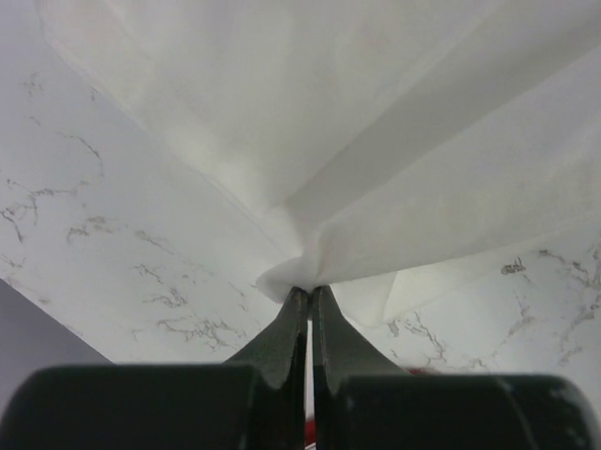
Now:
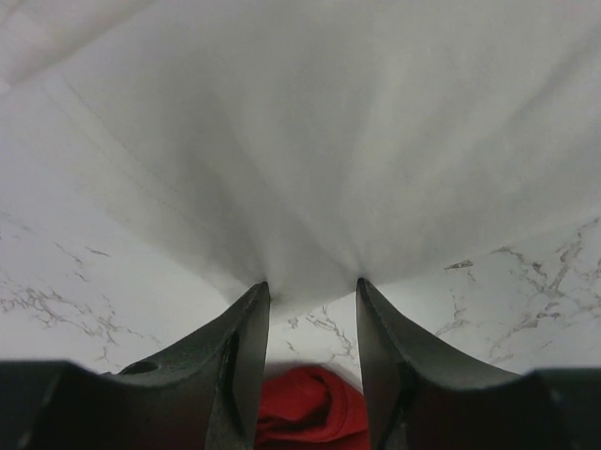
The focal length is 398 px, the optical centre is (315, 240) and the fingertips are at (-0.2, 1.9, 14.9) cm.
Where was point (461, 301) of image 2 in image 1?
[524, 300]
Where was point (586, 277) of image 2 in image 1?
out of view
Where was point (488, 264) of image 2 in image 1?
[536, 266]
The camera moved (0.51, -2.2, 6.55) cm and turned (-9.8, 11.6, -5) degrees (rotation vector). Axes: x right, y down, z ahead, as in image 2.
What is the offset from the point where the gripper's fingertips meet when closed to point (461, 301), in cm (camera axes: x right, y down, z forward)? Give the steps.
Match in image 1: (524, 300)
Lens distortion: small
Without the rotation = (524, 300) rotated by (9.8, -11.6, 5) degrees = (425, 242)
Disparity in y = 242 - 301 = -59 px
Pixels from centre = 242 - 240 = 2 px
Depth = (focal length * move down - pixels from centre * move ahead) / disparity = (398 * (-2.2) - 2 * 6.55) / (-59) = (-875.6 - 13.1) / (-59) = -888.7 / (-59) = 15.1 cm
Right of the camera = (x - centre x) * depth / focal length = (461 - 315) * 15.1 / 398 = 5.5 cm
Down from the camera = (y - centre y) * depth / focal length = (301 - 240) * 15.1 / 398 = 2.3 cm
From the fingertips = (right, down, depth) - fingertips = (5.5, 2.3, 15.1) - (-0.2, 1.9, 14.9) = (5.7, 0.4, 0.2) cm
Would closing now pinch that exact spot? no
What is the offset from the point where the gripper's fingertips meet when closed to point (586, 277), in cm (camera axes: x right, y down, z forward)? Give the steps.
Match in image 1: out of view, so can't triangulate
Estimated depth ≈ 13.7 cm
Right of the camera ≈ 9.5 cm
Down from the camera ≈ 1.3 cm
From the fingertips = (right, down, depth) - fingertips = (9.5, 1.3, 13.7) - (-0.2, 1.9, 14.9) = (9.7, -0.6, -1.2) cm
Would closing now pinch that exact spot? no
